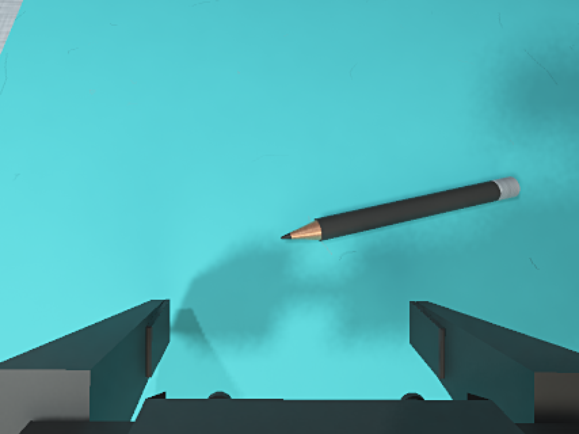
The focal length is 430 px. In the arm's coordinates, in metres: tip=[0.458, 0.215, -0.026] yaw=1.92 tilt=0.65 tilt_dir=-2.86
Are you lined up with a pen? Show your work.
Pen: pixel (406, 210)
Where the gripper would land if it went straight down: (286, 331)
Error right in the image ~ 0.050 m
Error up in the image ~ 0.048 m
Image right, in the arm's axes = (cos(yaw), sin(yaw)) = (cos(1.92), sin(1.92)) = (-0.342, 0.940)
Image up, in the arm's axes = (-sin(yaw), cos(yaw)) = (-0.940, -0.342)
Move = error right * image right + error up * image up = 0.050 * (-0.342, 0.940) + 0.048 * (-0.940, -0.342) = (-0.062, 0.031) m
Target = tip + move = (0.458, 0.215) + (-0.062, 0.031) = (0.396, 0.246) m
Length of the move = sqrt((-0.062)**2 + 0.031**2) = 0.069 m
Lined up (within 0.02 m)? 0.069 >= 0.02, so no
